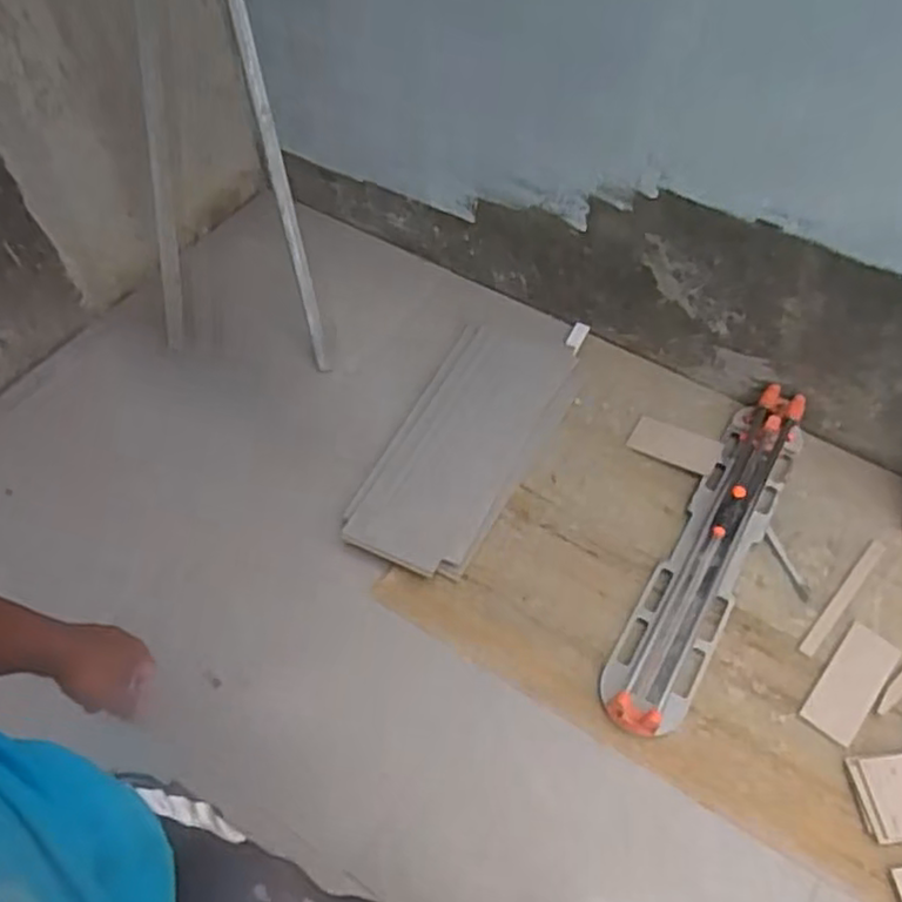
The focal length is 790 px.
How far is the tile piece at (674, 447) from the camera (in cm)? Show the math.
Edge pixels: (631, 431), (717, 462)
Actual size ≈ 18.1 cm
Size in pixels = √((717 − 631)² + (462 − 431)²) = 91 px
Depth = focal length × actual size ÷ size in pixels = 790 × 18.1 ÷ 91 = 157.1 cm
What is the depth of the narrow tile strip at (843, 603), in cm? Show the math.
Edge pixels: (881, 541), (803, 654)
Actual size ≈ 24.3 cm
Size in pixels = √((881 − 803)² + (654 − 541)²) = 137 px
Depth = focal length × actual size ÷ size in pixels = 790 × 24.3 ÷ 137 = 140.1 cm
